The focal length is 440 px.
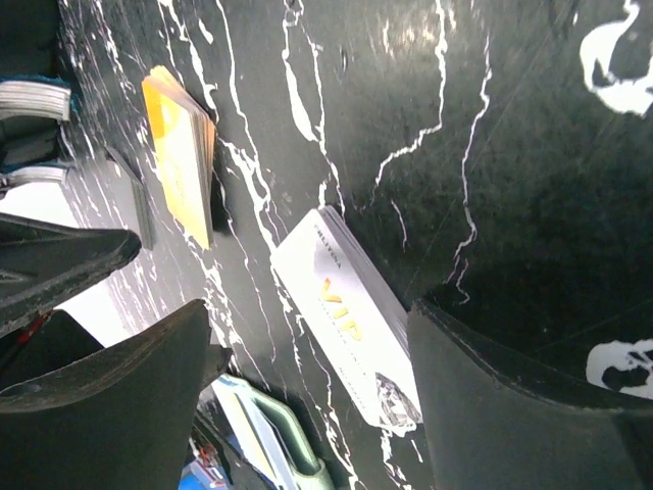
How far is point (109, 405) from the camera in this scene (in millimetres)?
74

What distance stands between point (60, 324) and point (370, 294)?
15.0 cm

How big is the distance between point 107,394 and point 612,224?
103mm

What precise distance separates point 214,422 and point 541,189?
498 millimetres

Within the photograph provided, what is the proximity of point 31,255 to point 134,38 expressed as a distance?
0.15 meters

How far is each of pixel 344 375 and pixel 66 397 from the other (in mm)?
139

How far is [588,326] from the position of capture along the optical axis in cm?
10.6

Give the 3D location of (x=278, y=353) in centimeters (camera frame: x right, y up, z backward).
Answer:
(-3.0, -6.7, -27.0)

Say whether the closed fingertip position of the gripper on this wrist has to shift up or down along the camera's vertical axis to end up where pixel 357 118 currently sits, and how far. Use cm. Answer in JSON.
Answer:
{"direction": "up", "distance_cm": 6.0}

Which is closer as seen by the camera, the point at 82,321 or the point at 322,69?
the point at 322,69

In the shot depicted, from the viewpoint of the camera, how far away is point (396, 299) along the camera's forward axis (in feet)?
0.52

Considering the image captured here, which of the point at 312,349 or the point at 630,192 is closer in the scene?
the point at 630,192

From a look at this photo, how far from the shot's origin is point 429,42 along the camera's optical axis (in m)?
0.11

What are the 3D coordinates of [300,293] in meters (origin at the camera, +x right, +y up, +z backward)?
(-0.012, -0.021, -0.194)

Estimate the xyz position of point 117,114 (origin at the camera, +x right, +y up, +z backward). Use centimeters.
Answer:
(-15.7, 9.8, -32.8)

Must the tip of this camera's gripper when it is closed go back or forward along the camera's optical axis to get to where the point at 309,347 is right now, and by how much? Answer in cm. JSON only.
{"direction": "forward", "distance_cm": 8.2}

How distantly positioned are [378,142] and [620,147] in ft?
0.21

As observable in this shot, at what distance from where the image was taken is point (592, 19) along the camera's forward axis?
0.08 meters

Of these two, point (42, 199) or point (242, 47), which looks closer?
point (242, 47)

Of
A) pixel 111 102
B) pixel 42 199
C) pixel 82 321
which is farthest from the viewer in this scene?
pixel 82 321

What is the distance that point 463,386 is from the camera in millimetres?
94

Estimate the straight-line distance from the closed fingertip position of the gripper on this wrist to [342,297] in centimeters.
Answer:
2.3

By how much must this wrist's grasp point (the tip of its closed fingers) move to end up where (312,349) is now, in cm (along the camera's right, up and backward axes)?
(-0.1, -3.4, -8.0)

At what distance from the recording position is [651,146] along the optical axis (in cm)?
8.3

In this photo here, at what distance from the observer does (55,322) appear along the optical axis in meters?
0.20

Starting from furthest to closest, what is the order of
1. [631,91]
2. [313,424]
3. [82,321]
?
[82,321], [313,424], [631,91]

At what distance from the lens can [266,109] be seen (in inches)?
6.85
